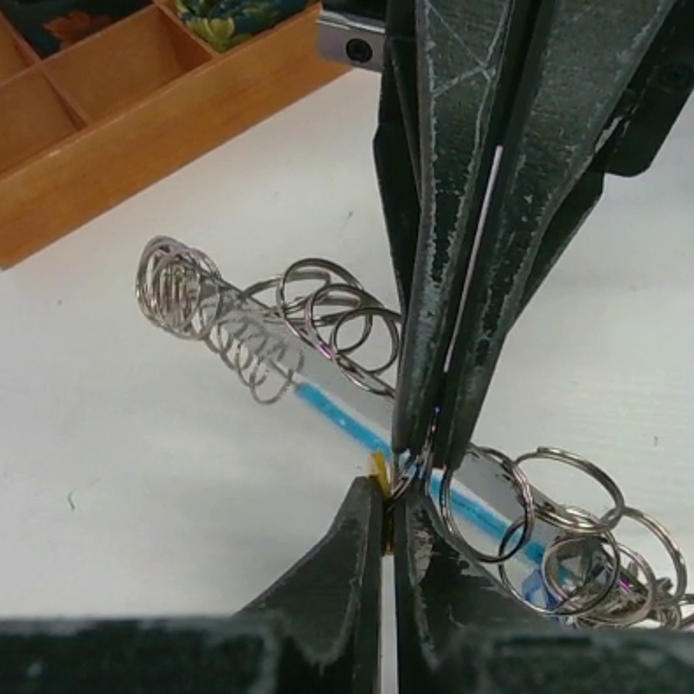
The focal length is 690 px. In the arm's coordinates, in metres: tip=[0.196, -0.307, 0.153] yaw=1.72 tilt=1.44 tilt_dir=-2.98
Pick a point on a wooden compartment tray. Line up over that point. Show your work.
Wooden compartment tray: at (115, 123)
Going straight down, the gripper lands at: (447, 639)
Offset right in the picture ≈ -0.167 m
Offset up in the picture ≈ 0.272 m
Picture right, in the arm's axes = (cos(yaw), sin(yaw)) = (cos(1.72), sin(1.72)) = (-0.149, 0.989)
Picture up, in the arm's axes = (-sin(yaw), cos(yaw)) = (-0.989, -0.149)
Move = offset right * picture right + offset up * picture up = -0.167 * (-0.149, 0.989) + 0.272 * (-0.989, -0.149) = (-0.244, -0.206) m
New position = tip + move = (0.196, -0.307) + (-0.244, -0.206) = (-0.048, -0.513) m
Length of the move = sqrt((-0.244)^2 + (-0.206)^2) = 0.319 m
Already lined up (within 0.02 m)? 0.319 >= 0.02, so no
